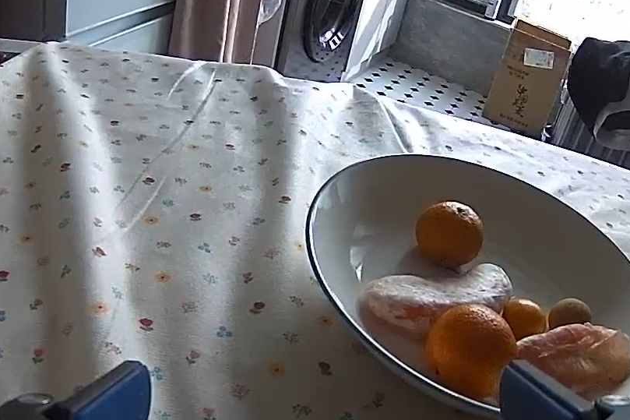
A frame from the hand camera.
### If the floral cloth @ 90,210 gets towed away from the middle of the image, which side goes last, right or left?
right

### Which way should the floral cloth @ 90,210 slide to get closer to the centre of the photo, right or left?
right

